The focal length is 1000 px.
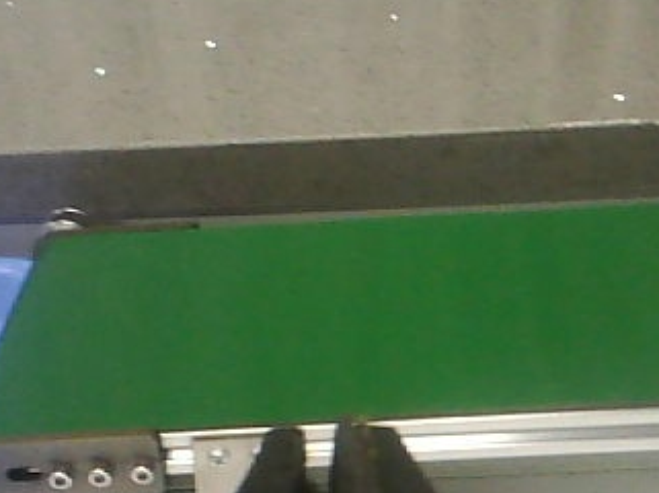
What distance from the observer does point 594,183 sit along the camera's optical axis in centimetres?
53.3

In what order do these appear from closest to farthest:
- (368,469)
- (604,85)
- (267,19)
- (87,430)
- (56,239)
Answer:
(368,469) → (87,430) → (56,239) → (604,85) → (267,19)

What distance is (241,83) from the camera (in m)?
0.589

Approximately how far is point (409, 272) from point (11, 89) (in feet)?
0.942

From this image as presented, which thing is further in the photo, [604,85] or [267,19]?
[267,19]

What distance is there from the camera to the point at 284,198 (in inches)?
21.04

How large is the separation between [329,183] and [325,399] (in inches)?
7.14

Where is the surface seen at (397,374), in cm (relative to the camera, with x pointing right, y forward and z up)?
(2.6, 38.4, -4.9)

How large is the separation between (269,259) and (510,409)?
14.4 cm

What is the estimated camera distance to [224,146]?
51.9 cm

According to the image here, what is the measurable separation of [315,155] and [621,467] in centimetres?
22.8

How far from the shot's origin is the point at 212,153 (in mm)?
521

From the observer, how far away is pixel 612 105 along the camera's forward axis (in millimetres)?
535

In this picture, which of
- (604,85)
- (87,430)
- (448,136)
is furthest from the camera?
(604,85)

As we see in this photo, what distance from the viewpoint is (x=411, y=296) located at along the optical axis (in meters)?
0.429

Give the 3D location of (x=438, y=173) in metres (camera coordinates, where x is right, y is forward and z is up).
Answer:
(0.057, 0.528, 0.038)

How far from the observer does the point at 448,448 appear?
14.36 inches

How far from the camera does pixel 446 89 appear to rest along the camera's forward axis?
22.27 inches

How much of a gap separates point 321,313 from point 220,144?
0.136m

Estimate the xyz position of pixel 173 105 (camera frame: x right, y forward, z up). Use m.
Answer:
(-0.087, 0.562, 0.078)

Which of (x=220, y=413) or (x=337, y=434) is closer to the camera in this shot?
(x=337, y=434)

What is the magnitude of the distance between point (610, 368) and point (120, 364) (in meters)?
0.190

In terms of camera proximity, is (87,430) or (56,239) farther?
(56,239)
